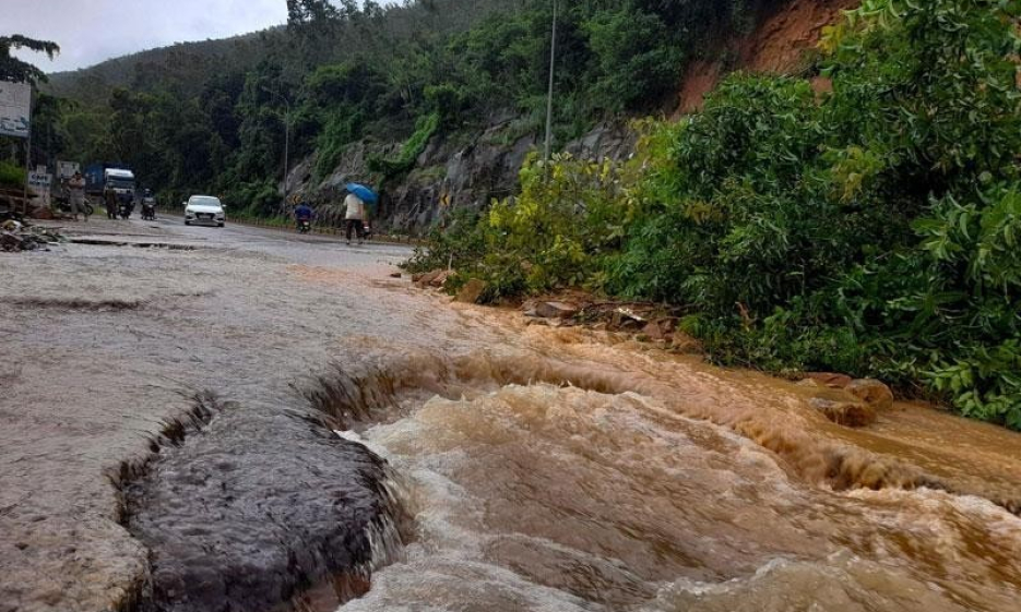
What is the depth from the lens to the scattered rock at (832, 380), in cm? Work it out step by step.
Edges: (806, 377), (850, 382)
True size across the view ≈ 34.1 cm
Size in pixels = sqrt((850 - 806)^2 + (382 - 377)^2) = 44 px
Focal length ≈ 760 px
Distance = focal length * true size / size in pixels = 760 * 34.1 / 44 = 589.0 cm
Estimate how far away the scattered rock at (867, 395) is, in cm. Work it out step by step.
Edges: (851, 380), (891, 406)
True size across the view ≈ 33.6 cm
Size in pixels = sqrt((891 - 851)^2 + (406 - 380)^2) = 48 px
Distance = focal length * true size / size in pixels = 760 * 33.6 / 48 = 532.0 cm
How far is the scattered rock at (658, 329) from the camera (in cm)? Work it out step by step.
Edges: (641, 332), (675, 329)
True size across the view ≈ 33.2 cm
Size in pixels = sqrt((675 - 641)^2 + (332 - 329)^2) = 34 px
Distance = focal length * true size / size in pixels = 760 * 33.2 / 34 = 742.1 cm
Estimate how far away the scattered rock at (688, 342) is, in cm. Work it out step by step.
Edges: (671, 340), (703, 348)
True size across the view ≈ 30.5 cm
Size in pixels = sqrt((703 - 671)^2 + (348 - 340)^2) = 33 px
Distance = focal length * true size / size in pixels = 760 * 30.5 / 33 = 702.4 cm
